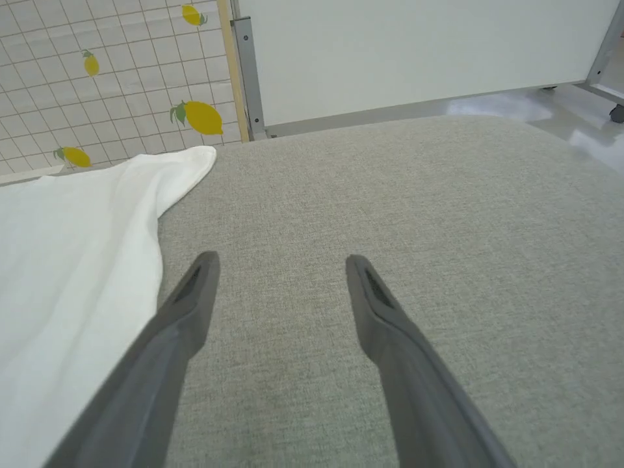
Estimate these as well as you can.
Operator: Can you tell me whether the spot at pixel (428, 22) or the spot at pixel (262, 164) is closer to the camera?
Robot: the spot at pixel (262, 164)
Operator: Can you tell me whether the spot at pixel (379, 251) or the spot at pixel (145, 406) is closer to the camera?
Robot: the spot at pixel (145, 406)
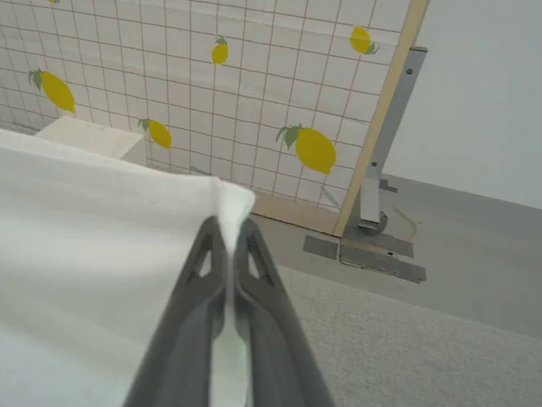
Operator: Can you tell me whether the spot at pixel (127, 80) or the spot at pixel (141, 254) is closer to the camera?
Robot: the spot at pixel (141, 254)
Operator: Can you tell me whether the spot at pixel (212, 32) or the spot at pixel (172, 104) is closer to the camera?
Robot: the spot at pixel (212, 32)
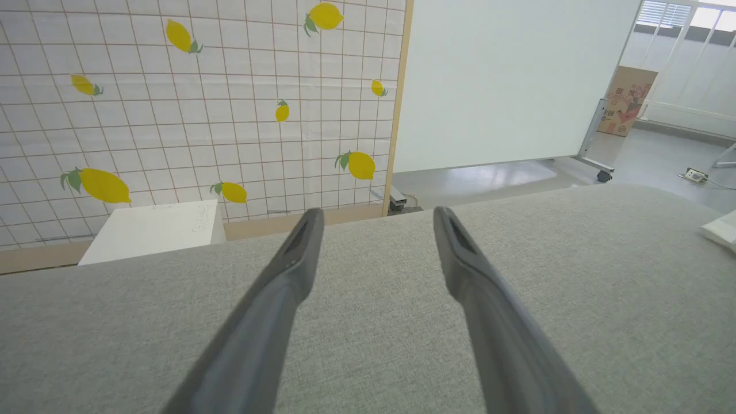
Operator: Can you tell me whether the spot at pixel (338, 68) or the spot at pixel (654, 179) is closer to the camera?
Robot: the spot at pixel (338, 68)
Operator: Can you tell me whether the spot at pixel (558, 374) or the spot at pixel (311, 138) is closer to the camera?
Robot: the spot at pixel (558, 374)
